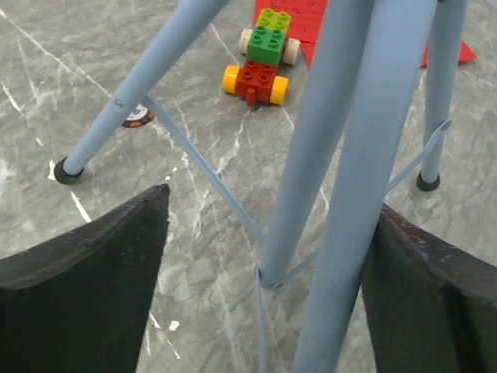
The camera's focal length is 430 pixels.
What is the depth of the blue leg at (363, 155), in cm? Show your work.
True size ≈ 1.6 cm
Opposite edges: (342, 150), (393, 164)
Size in pixels = √((393 - 342)² + (164 - 150)²) = 53 px
Depth = focal length · true size / size in pixels = 430 · 1.6 / 53 = 13.0 cm
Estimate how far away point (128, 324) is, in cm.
11.0
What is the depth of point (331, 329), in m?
0.131
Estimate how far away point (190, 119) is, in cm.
40.9
